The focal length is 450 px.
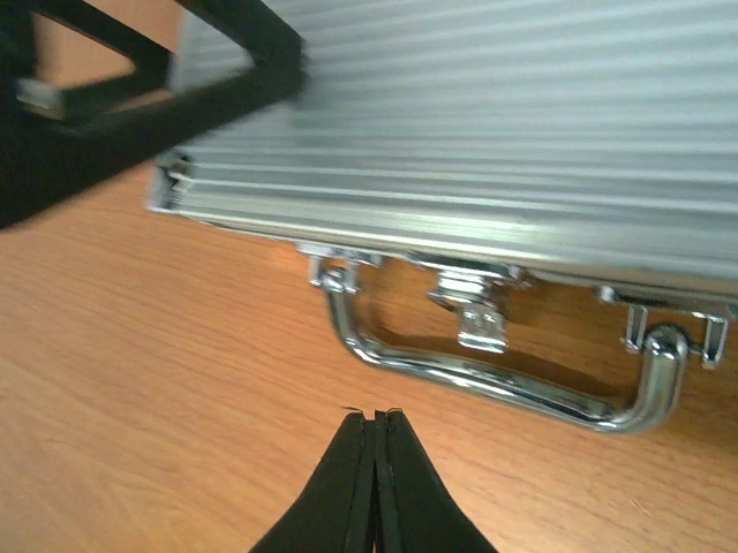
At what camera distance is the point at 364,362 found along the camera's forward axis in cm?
16.1

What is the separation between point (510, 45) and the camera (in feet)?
0.302

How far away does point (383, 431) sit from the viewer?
8.4 cm

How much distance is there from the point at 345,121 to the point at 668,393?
0.101m

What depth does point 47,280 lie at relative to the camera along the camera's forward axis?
0.975 feet

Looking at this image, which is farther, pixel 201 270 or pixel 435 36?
pixel 201 270

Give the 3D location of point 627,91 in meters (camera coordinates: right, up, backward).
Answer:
(0.046, 0.033, -0.080)

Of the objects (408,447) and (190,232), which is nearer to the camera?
(408,447)

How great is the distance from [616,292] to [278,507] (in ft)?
0.510

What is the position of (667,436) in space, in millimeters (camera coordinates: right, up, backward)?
(81, -44, -122)

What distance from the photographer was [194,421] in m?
0.215

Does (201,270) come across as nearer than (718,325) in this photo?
No

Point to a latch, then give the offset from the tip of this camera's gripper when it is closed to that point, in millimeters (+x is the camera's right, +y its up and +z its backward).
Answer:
(482,315), offset (29, 23, -25)

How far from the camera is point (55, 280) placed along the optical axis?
0.958 ft

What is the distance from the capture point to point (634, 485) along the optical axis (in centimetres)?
12.5

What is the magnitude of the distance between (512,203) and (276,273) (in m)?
0.131

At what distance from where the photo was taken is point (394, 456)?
2.89 inches

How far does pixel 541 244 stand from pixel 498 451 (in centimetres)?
8.6
